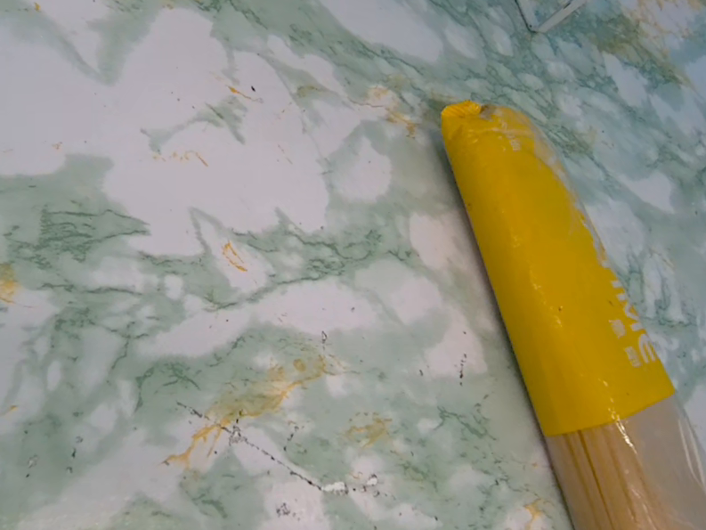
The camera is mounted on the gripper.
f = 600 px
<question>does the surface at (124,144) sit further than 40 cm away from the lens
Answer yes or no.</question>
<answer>no</answer>
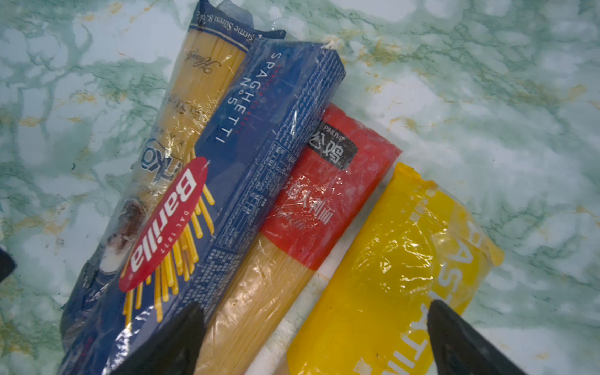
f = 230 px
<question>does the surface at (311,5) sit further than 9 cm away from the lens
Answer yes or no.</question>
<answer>yes</answer>
